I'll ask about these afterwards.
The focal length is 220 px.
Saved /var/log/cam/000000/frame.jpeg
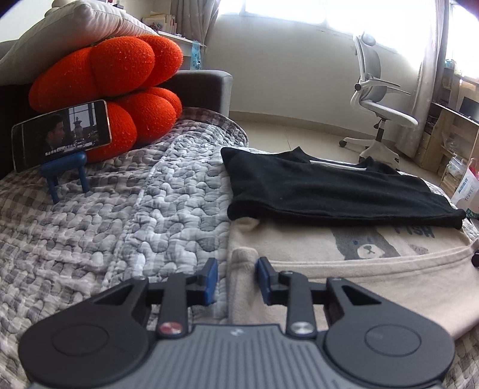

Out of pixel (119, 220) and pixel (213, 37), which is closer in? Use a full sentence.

Comparing pixel (119, 220) and pixel (213, 37), the smaller distance from the camera belongs to pixel (119, 220).

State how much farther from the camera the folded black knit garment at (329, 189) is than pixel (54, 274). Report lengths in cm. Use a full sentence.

The depth gap between pixel (54, 274) and the farther folded black knit garment at (329, 189) is 9.4 cm.

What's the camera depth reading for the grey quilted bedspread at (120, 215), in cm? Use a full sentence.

The grey quilted bedspread at (120, 215) is at a depth of 23.5 cm.

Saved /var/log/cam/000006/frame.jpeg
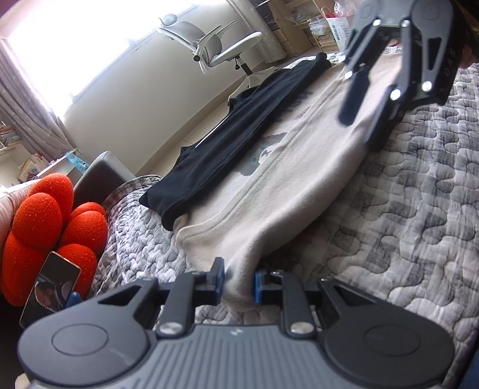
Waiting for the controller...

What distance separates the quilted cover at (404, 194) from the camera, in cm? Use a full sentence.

Relative to the camera, the quilted cover at (404, 194) sits at a depth of 13.0 cm.

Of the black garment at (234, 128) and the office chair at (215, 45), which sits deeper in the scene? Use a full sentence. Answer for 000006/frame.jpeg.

Of the black garment at (234, 128) and the office chair at (215, 45), the one farther from the camera is the office chair.

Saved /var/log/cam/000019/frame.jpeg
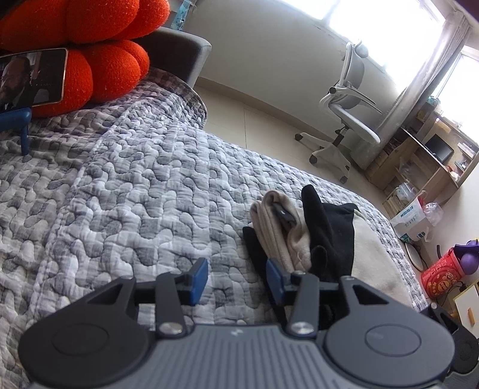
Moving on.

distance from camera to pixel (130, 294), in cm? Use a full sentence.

The distance from the camera to pixel (130, 294) is 7.7 cm.

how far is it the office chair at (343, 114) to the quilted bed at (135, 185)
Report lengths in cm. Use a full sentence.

The actual distance between the office chair at (343, 114) and the quilted bed at (135, 185) is close to 162.9 cm.

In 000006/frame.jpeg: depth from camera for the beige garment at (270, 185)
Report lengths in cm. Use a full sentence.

The beige garment at (270, 185) lies at roughly 21.0 cm from the camera.

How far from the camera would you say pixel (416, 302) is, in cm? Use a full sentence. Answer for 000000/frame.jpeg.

The range from the camera to pixel (416, 302) is 13.9 cm.

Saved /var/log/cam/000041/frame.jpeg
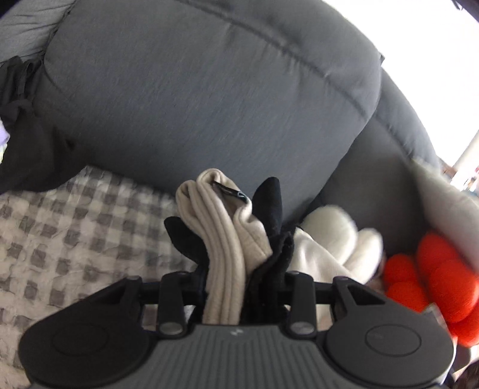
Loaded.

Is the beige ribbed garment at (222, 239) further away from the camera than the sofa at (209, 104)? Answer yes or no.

No

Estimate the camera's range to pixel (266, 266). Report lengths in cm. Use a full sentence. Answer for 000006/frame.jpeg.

The distance between the camera and pixel (266, 266) comes out to 16.1 cm.

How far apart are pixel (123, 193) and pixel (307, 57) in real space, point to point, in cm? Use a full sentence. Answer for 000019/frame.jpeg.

From pixel (123, 193) to pixel (307, 57) it is 209.6 cm.

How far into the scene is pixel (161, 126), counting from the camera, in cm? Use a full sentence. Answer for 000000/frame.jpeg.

The camera sees pixel (161, 126) at a depth of 38.6 cm.

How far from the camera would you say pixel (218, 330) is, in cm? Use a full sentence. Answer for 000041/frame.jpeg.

The camera sees pixel (218, 330) at a depth of 6.2 cm.

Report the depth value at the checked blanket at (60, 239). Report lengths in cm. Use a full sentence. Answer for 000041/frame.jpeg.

The checked blanket at (60, 239) is at a depth of 19.3 cm.

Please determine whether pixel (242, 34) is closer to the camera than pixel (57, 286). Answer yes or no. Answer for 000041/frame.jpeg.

No

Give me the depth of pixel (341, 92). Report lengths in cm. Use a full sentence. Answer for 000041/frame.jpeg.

The camera is separated from pixel (341, 92) by 31.6 cm.

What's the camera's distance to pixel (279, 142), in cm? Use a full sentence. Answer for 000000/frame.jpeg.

The estimated depth of pixel (279, 142) from the camera is 161.3 cm.

